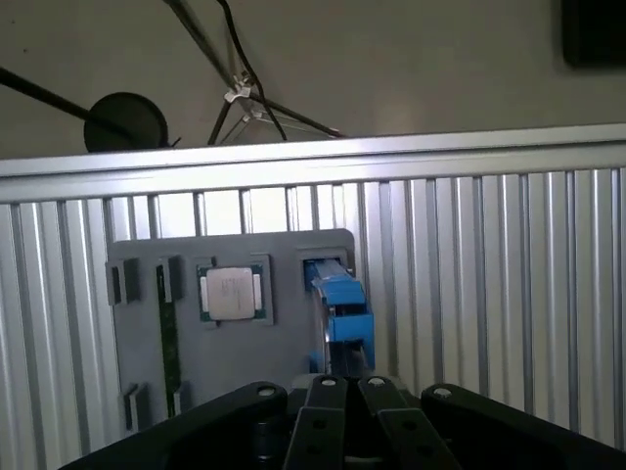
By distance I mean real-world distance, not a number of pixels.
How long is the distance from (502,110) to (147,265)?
45.81 inches

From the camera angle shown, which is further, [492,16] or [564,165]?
[492,16]

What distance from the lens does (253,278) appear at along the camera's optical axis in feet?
1.048

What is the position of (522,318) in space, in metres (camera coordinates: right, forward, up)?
(0.185, 0.339, -0.069)

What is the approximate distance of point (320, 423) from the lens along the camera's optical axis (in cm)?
8.8

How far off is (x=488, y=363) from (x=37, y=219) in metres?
0.414

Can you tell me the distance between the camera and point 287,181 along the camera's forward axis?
1.091 ft

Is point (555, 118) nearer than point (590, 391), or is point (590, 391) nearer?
point (590, 391)

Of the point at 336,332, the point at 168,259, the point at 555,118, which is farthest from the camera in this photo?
the point at 555,118

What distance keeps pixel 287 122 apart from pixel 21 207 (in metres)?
0.859

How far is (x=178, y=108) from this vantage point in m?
1.168

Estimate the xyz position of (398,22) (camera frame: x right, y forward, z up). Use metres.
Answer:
(0.259, 1.156, 0.657)

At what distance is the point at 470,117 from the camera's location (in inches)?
45.38

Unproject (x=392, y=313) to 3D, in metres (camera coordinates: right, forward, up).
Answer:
(0.070, 0.337, -0.064)

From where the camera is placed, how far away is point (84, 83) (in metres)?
1.174

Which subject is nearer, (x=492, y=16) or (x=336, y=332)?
(x=336, y=332)

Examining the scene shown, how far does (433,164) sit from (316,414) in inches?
11.36

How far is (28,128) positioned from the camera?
1179mm

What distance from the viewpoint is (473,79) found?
1.153 m

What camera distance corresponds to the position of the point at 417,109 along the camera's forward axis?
3.789 feet

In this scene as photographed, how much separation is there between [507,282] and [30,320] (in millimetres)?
418

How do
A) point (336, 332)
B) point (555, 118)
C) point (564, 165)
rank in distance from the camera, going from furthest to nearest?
point (555, 118) > point (564, 165) > point (336, 332)

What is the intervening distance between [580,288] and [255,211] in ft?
0.962
